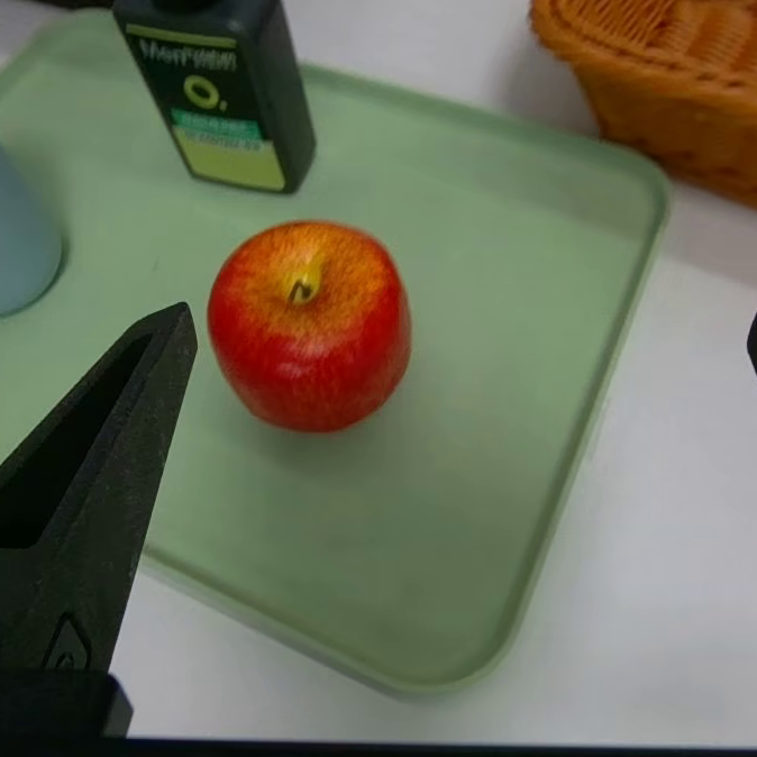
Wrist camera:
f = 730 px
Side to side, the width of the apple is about 7.2 centimetres.
